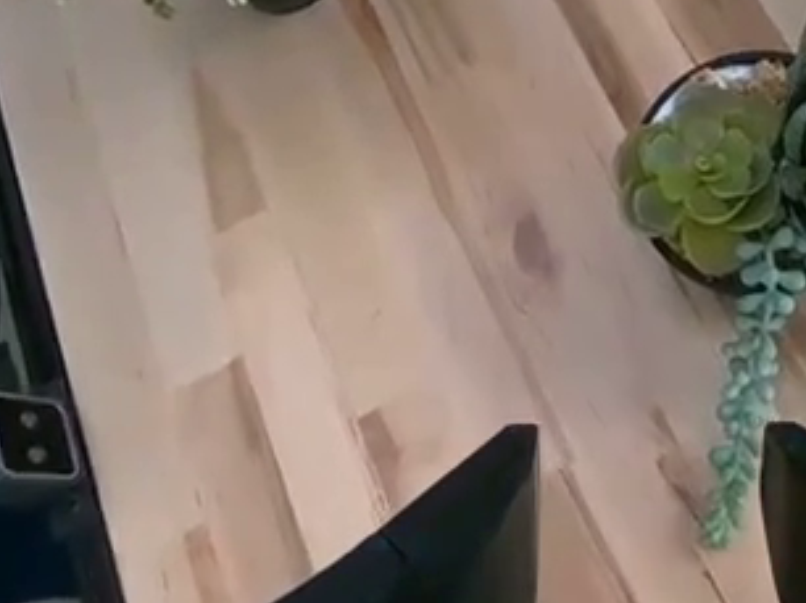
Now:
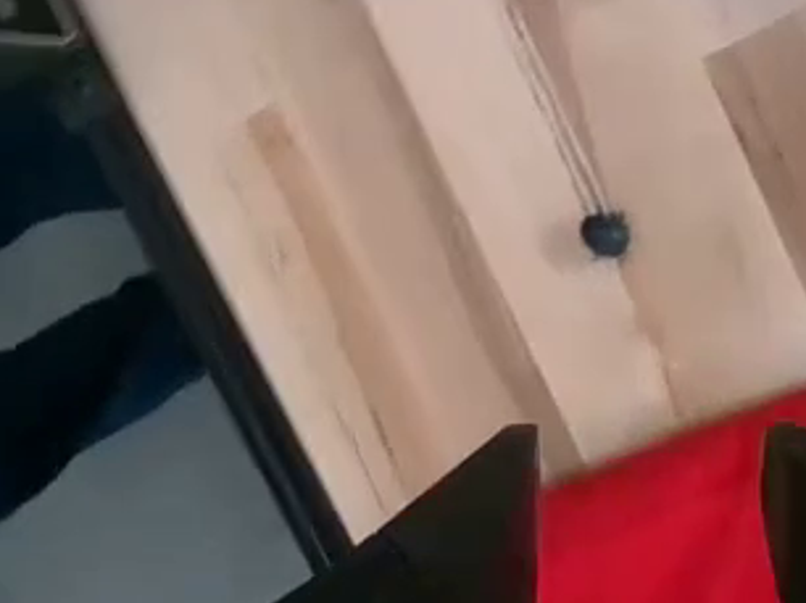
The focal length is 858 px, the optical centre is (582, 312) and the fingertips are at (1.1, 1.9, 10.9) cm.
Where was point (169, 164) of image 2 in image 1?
[122, 562]
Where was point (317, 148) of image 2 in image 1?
[228, 558]
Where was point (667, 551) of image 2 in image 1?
out of view
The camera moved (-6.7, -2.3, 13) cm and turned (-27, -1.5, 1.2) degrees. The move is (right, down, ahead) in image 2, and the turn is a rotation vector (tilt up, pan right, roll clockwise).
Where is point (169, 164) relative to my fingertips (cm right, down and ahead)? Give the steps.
Same point in image 1: (122, 562)
Lens distortion: small
Corrected for the turn = (122, 562) rotated by (27, 1.5, -1.2) degrees = (163, 158)
Parallax in x = 163 - 169 = -6 px, too small to triangulate
Depth by eye ≈ 29.5 cm
Right of the camera = (x - centre x) · depth / focal length = (169 - 582) · 29.5 / 858 = -14.2 cm
Down from the camera = (y - centre y) · depth / focal length = (164 - 312) · 29.5 / 858 = -5.1 cm
Offset = (right, down, depth) - fingertips = (-14.2, -5.1, 29.5) - (1.1, 1.9, 10.9) = (-15.3, -7.0, 18.6) cm
If I closed now, would that point be between the fingertips? no
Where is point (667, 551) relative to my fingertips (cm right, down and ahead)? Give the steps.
Same point in image 1: out of view, so can't triangulate
Depth by eye ≈ 27.3 cm
Right of the camera = (x - centre x) · depth / focal length = (667 - 582) · 27.3 / 858 = 2.7 cm
Down from the camera = (y - centre y) · depth / focal length = (551 - 312) · 27.3 / 858 = 7.6 cm
Offset = (right, down, depth) - fingertips = (2.7, 7.6, 27.3) - (1.1, 1.9, 10.9) = (1.6, 5.7, 16.4) cm
If I closed now, would that point be between the fingertips? no
